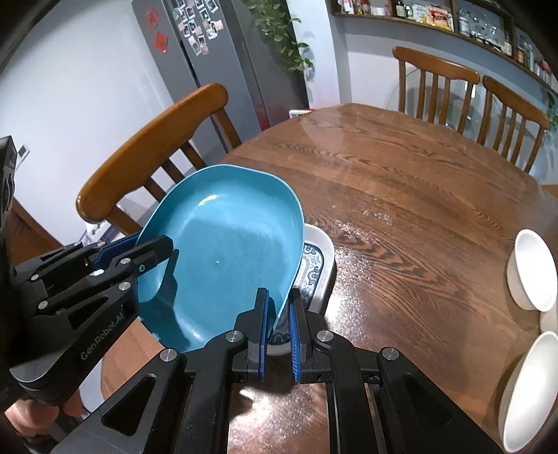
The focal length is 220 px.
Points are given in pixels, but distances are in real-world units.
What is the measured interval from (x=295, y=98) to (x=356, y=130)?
3.402 feet

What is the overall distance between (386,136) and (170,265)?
0.435 m

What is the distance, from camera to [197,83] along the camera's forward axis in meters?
1.010

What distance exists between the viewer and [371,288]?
0.704 ft

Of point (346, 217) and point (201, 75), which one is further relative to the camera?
point (201, 75)

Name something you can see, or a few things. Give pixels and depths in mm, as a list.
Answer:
- table (401, 181): 288 mm
- blue plate (223, 258): 150 mm

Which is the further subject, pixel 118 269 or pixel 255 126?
pixel 255 126

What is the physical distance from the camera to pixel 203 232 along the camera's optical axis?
0.161 m

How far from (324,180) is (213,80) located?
1101 millimetres

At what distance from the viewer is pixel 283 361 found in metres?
0.192

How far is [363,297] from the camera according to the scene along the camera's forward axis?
0.212 m

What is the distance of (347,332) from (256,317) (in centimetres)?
14.4

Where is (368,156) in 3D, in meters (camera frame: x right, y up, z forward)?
(0.162, 0.144, 0.334)

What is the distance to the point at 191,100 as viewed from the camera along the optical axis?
405 mm

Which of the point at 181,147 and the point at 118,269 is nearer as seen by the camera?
the point at 118,269

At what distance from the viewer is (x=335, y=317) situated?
20.6 centimetres

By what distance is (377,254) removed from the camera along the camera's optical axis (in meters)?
0.235

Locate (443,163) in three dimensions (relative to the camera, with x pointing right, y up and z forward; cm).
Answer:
(30.7, 13.8, 29.1)
